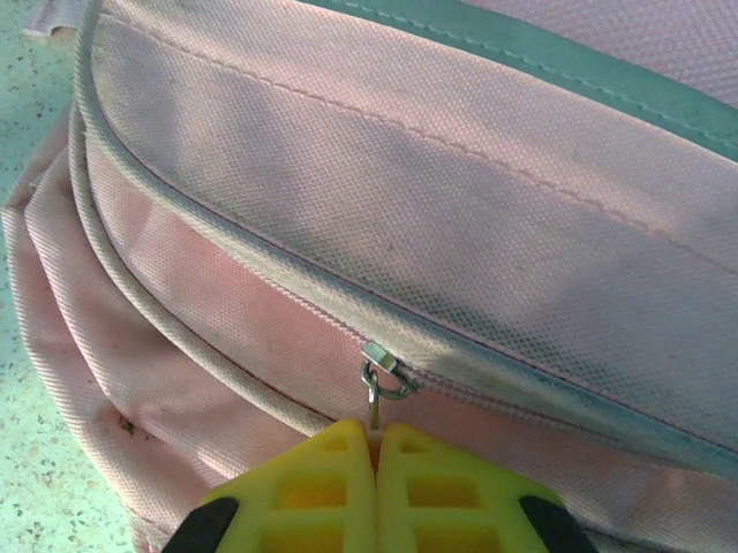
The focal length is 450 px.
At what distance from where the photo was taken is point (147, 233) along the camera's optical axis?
109mm

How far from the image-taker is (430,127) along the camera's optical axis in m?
0.087

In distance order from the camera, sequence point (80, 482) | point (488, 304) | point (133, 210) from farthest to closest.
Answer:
1. point (80, 482)
2. point (133, 210)
3. point (488, 304)

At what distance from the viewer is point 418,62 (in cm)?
9.0

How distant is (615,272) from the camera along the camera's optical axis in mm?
81

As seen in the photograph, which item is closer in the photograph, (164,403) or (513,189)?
(513,189)

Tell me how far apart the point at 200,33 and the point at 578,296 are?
3.78 inches

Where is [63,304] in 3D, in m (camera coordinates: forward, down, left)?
(0.113, 0.006, 0.078)

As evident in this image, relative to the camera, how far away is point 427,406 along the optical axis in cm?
9.2

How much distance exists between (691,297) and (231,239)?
85 mm

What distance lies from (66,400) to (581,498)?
0.398ft

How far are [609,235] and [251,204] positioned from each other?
6.7 cm

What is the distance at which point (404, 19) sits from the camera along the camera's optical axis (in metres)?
0.094

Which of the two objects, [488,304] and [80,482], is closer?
[488,304]

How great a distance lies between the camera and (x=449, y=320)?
0.081 m

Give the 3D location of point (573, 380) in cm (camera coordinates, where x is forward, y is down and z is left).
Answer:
(7.7, 1.7, -3.5)

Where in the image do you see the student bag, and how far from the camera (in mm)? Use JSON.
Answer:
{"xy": [404, 207], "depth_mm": 85}

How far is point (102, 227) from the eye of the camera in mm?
115
